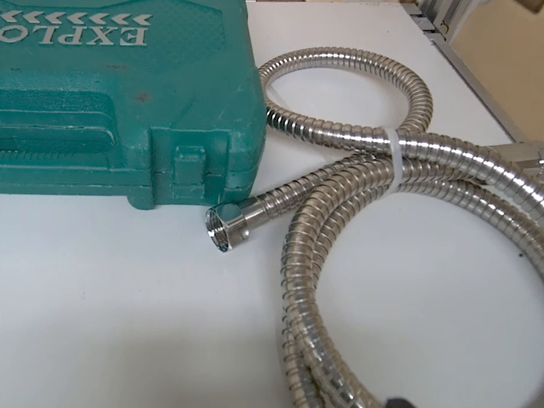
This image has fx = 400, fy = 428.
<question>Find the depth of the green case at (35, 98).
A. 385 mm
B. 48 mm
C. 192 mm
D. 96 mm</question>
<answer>C. 192 mm</answer>
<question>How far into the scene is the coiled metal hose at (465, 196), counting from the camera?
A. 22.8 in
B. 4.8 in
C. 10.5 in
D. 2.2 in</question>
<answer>C. 10.5 in</answer>
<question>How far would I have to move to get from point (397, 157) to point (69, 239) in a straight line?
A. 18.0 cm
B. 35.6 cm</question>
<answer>A. 18.0 cm</answer>
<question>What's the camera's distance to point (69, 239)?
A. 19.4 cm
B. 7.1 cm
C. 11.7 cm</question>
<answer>A. 19.4 cm</answer>
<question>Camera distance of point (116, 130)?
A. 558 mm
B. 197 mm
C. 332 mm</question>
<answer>B. 197 mm</answer>
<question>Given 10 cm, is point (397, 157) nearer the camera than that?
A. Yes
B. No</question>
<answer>B. No</answer>
